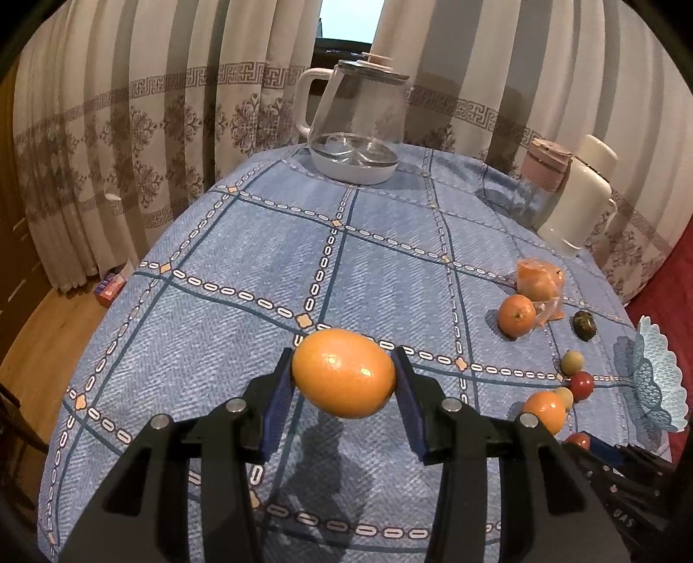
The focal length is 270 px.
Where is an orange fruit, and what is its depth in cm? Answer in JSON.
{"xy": [342, 372], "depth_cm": 9.6}
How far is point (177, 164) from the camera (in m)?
0.595
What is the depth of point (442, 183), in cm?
45.5
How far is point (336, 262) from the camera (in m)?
0.245
